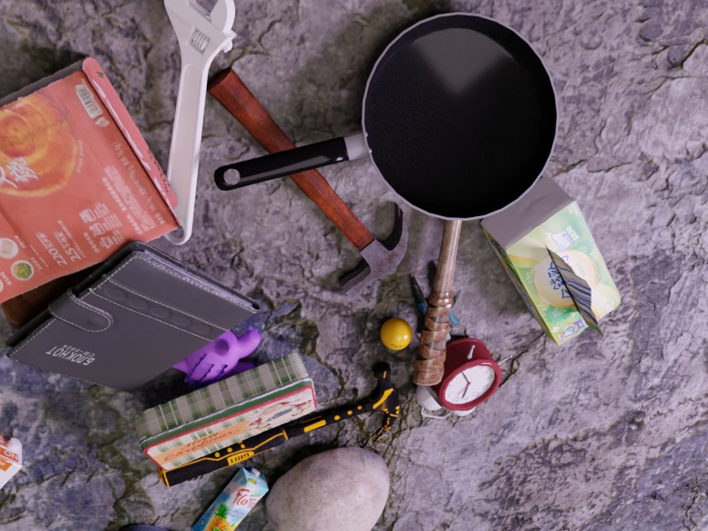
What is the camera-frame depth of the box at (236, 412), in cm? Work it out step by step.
Edges: (141, 446), (312, 380)
Actual span parallel to the image plane ≈ 21.6 cm
Span in the image = √((312 - 141)² + (446 - 380)²) = 183 px
Focal length ≈ 840 px
Distance = focal length × actual span / span in the image = 840 × 21.6 / 183 = 99.1 cm
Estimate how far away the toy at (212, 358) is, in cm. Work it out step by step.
Edges: (174, 368), (261, 335)
Actual span parallel to the image plane ≈ 10.6 cm
Span in the image = √((261 - 174)² + (368 - 335)²) = 93 px
Distance = focal length × actual span / span in the image = 840 × 10.6 / 93 = 95.7 cm
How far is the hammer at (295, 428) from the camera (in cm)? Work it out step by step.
Edges: (164, 484), (391, 371)
Actual span parallel to the image plane ≈ 32.5 cm
Span in the image = √((391 - 164)² + (484 - 371)²) = 254 px
Distance = focal length × actual span / span in the image = 840 × 32.5 / 254 = 107.5 cm
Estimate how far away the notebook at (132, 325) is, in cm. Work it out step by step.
Edges: (8, 355), (258, 307)
Actual span parallel to the image plane ≈ 26.3 cm
Span in the image = √((258 - 8)² + (355 - 307)²) = 255 px
Distance = focal length × actual span / span in the image = 840 × 26.3 / 255 = 86.6 cm
